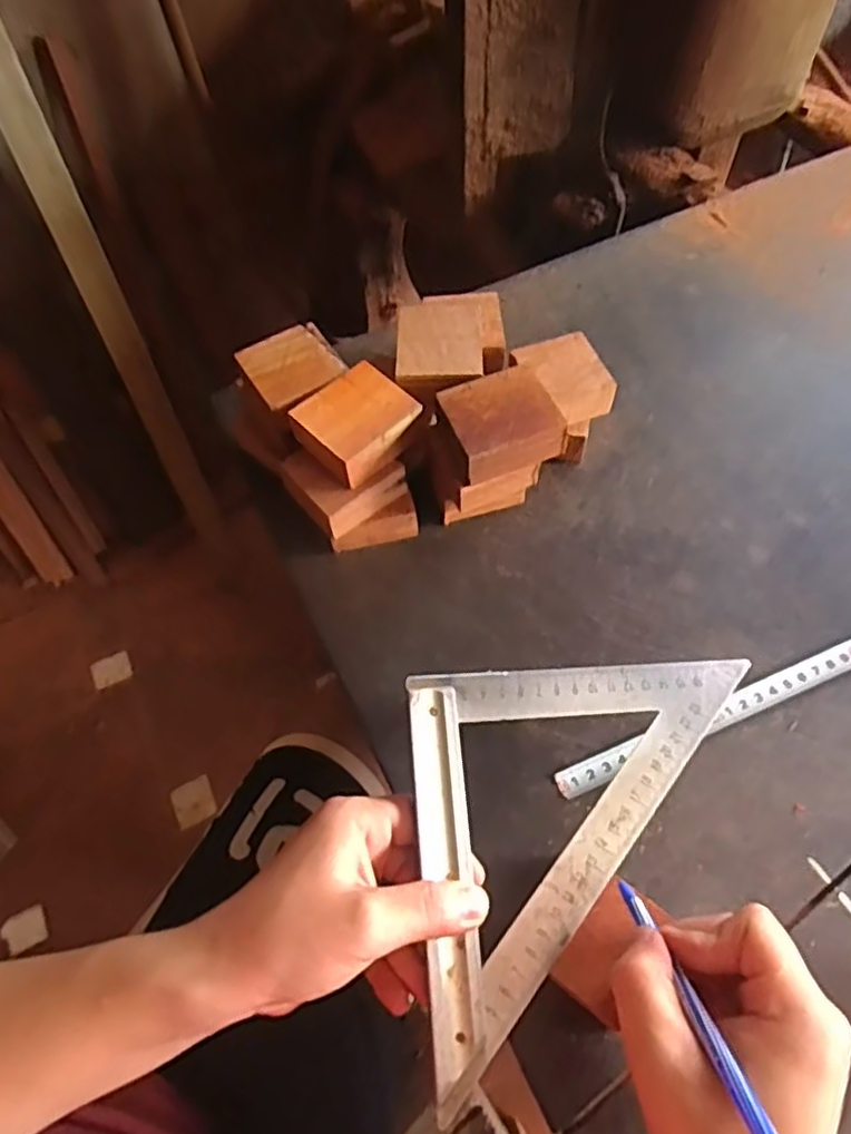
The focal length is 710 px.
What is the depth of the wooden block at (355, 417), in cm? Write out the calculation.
Edge pixels: (316, 459), (394, 382)
Physical span ≈ 6.7 cm
Apparent span = √((394 − 316)² + (459 − 382)²) = 110 px
Depth = focal length × physical span / apparent span = 710 × 6.7 / 110 = 43.2 cm
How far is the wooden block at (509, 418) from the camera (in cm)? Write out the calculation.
Edge pixels: (455, 442), (557, 407)
Physical span ≈ 6.6 cm
Apparent span = √((557 − 455)² + (442 − 407)²) = 108 px
Depth = focal length × physical span / apparent span = 710 × 6.6 / 108 = 43.4 cm
